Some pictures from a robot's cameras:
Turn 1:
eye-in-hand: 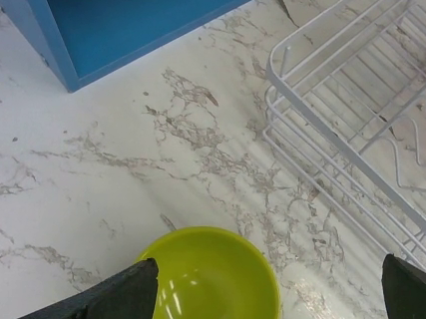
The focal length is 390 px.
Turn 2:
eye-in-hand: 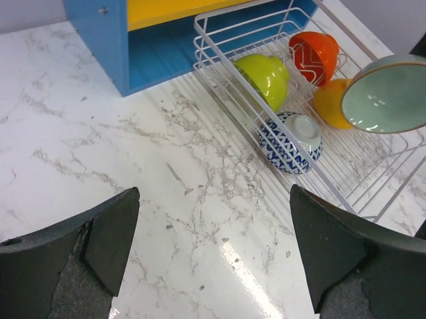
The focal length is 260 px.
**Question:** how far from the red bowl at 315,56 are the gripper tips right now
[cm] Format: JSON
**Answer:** {"answer_cm": 43}

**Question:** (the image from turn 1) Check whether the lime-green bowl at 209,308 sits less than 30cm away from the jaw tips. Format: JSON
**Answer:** {"answer": true}

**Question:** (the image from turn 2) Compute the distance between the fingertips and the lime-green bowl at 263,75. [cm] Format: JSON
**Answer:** {"answer_cm": 30}

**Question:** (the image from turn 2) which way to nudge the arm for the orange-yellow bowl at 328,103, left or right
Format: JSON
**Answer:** {"answer": "right"}

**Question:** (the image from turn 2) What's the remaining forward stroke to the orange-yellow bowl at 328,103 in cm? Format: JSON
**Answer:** {"answer_cm": 33}

